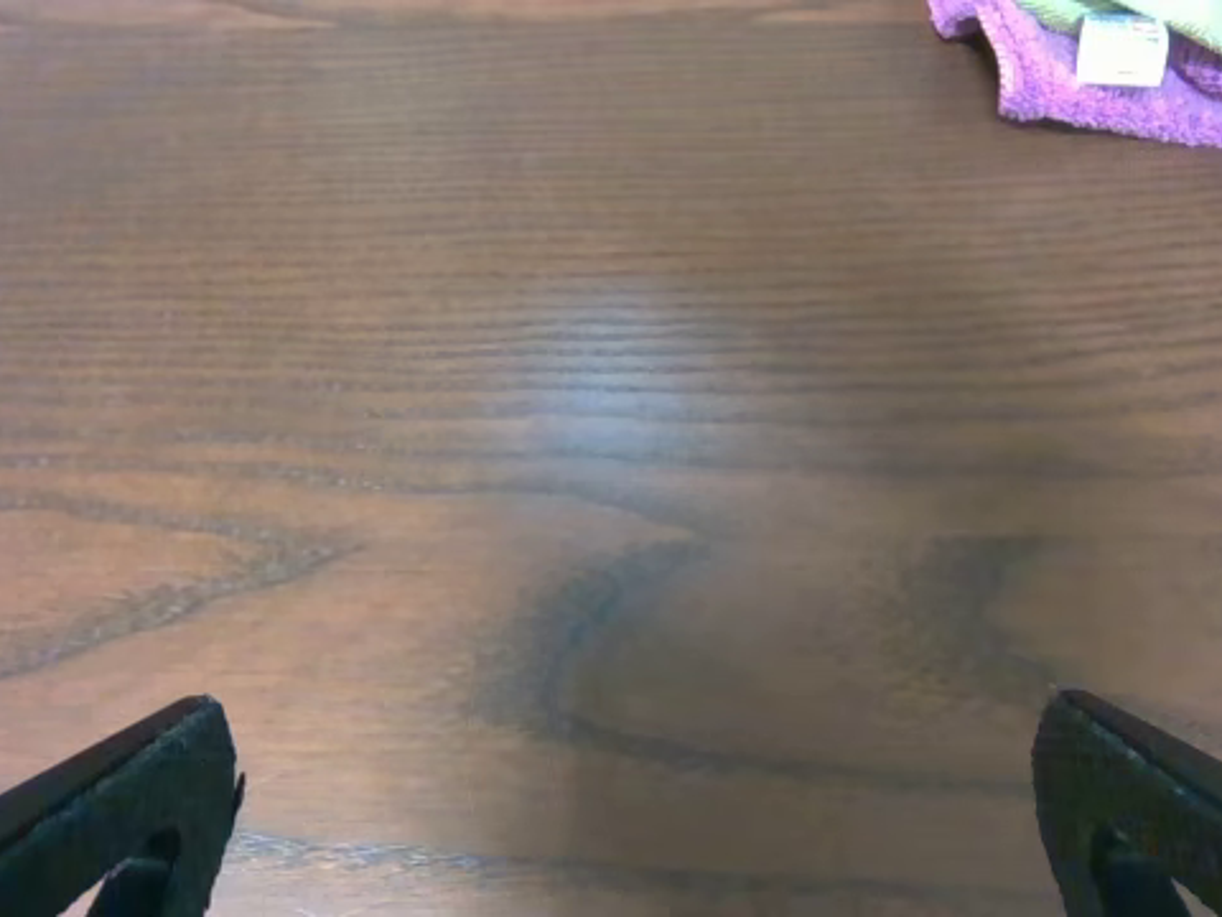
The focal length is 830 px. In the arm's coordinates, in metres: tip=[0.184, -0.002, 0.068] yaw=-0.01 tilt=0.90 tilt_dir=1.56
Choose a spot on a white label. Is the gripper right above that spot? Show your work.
White label: at (1123, 36)
Spot straight below the gripper: (623, 811)
Error right in the picture: about 0.137 m
Error up in the picture: about 0.193 m
Picture right, in the arm's axes = (cos(yaw), sin(yaw)) = (cos(-0.01), sin(-0.01)) = (1.000, -0.010)
Picture up, in the arm's axes = (-sin(yaw), cos(yaw)) = (0.010, 1.000)
Move = error right * picture right + error up * picture up = 0.137 * (1.000, -0.010) + 0.193 * (0.010, 1.000) = (0.139, 0.192) m
Target = tip + move = (0.184, -0.002) + (0.139, 0.192) = (0.323, 0.190) m
Length of the move = sqrt(0.139^2 + 0.192^2) = 0.237 m
Lined up (within 0.02 m)? 0.237 >= 0.02, so no
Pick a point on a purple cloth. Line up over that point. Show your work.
Purple cloth: at (1215, 105)
Spot straight below the gripper: (623, 811)
Error right in the picture: about 0.171 m
Error up in the picture: about 0.188 m
Picture right, in the arm's axes = (cos(yaw), sin(yaw)) = (cos(-0.01), sin(-0.01)) = (1.000, -0.010)
Picture up, in the arm's axes = (-sin(yaw), cos(yaw)) = (0.010, 1.000)
Move = error right * picture right + error up * picture up = 0.171 * (1.000, -0.010) + 0.188 * (0.010, 1.000) = (0.173, 0.186) m
Target = tip + move = (0.184, -0.002) + (0.173, 0.186) = (0.357, 0.184) m
Length of the move = sqrt(0.173^2 + 0.186^2) = 0.254 m
Lined up before moving (within 0.02 m)? 0.254 >= 0.02, so no
